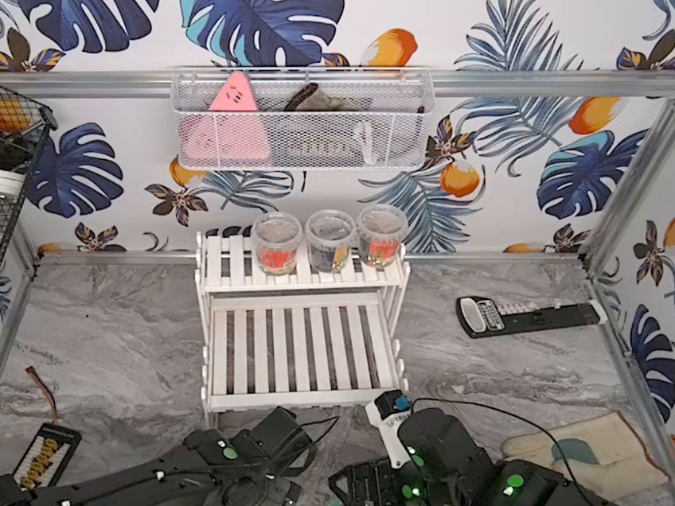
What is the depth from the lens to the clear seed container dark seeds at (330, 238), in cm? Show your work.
Actual size ≈ 9.1 cm
Edge pixels: (330, 206), (330, 271)
Size in pixels = 271 - 206 = 65 px
Focal length ≈ 590 px
Distance = focal length · actual size / size in pixels = 590 · 9.1 / 65 = 82.6 cm
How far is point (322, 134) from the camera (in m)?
0.97
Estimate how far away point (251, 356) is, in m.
0.93
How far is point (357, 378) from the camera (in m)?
0.90
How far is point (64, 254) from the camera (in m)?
1.28
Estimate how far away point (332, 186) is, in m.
1.15
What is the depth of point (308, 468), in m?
0.72
